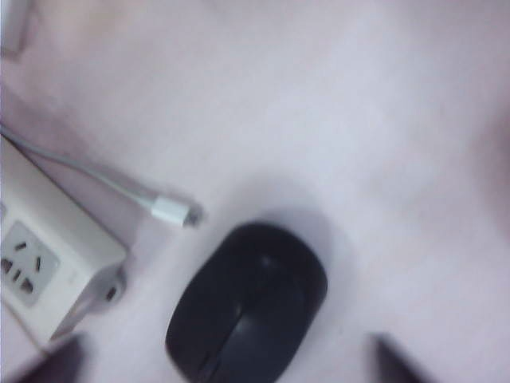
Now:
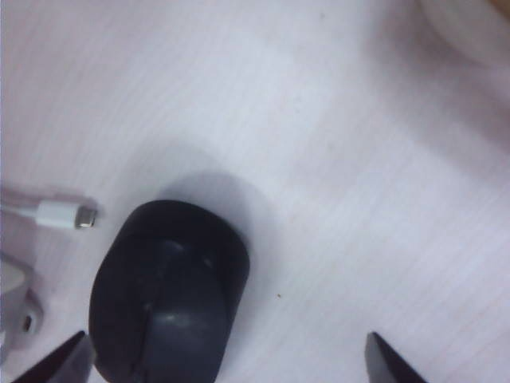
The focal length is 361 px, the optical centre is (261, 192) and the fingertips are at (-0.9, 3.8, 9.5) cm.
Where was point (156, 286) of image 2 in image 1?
[250, 293]
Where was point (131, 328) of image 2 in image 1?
[217, 323]
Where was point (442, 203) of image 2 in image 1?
out of view
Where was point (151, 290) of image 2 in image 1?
[243, 293]
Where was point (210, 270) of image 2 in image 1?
[297, 290]
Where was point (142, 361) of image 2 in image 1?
[218, 355]
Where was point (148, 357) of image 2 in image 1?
[225, 353]
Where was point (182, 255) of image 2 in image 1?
[275, 271]
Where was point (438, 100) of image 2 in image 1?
out of view
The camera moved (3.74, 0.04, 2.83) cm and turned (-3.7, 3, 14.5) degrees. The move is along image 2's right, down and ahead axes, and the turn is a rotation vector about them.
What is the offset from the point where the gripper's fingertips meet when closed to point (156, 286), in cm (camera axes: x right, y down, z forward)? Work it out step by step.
Same point in image 1: (250, 293)
Lens distortion: small
Without the rotation = (250, 293) rotated by (3.7, -3, -14.5) degrees = (254, 271)
Shift in x = 254 − 156 = 98 px
Pixels from centre = 254 − 261 = -7 px
Depth = (focal length × move right − pixels from centre × move ahead) ÷ shift = (361 × 3.74 − (-7) × 2.83) ÷ 98 = (1350.14 − (-19.81)) ÷ 98 = 1369.95 ÷ 98 = 14.0 cm
Right of the camera = (x − centre x) × depth ÷ focal length = (156 − 261) × 14.0 ÷ 361 = -4.1 cm
Down from the camera = (y − centre y) × depth ÷ focal length = (286 − 192) × 14.0 ÷ 361 = 3.6 cm
Offset = (right, down, depth) − fingertips = (-4.1, 3.6, 14.0) − (-0.9, 3.8, 9.5) = (-3.2, -0.2, 4.5) cm
If I closed now, would that point be between the fingertips? no
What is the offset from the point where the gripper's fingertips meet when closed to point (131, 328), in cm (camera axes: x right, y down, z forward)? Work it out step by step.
Same point in image 1: (217, 323)
Lens distortion: small
Without the rotation = (217, 323) rotated by (3.7, -3, -14.5) degrees = (230, 307)
Shift in x = 230 − 131 = 99 px
Pixels from centre = 230 − 261 = -31 px
Depth = (focal length × move right − pixels from centre × move ahead) ÷ shift = (361 × 3.74 − (-31) × 2.83) ÷ 99 = (1350.14 − (-87.73)) ÷ 99 = 1437.87 ÷ 99 = 14.5 cm
Right of the camera = (x − centre x) × depth ÷ focal length = (131 − 261) × 14.5 ÷ 361 = -5.2 cm
Down from the camera = (y − centre y) × depth ÷ focal length = (328 − 192) × 14.5 ÷ 361 = 5.5 cm
Offset = (right, down, depth) − fingertips = (-5.2, 5.5, 14.5) − (-0.9, 3.8, 9.5) = (-4.3, 1.7, 5.0) cm
If I closed now, would that point be between the fingertips? no
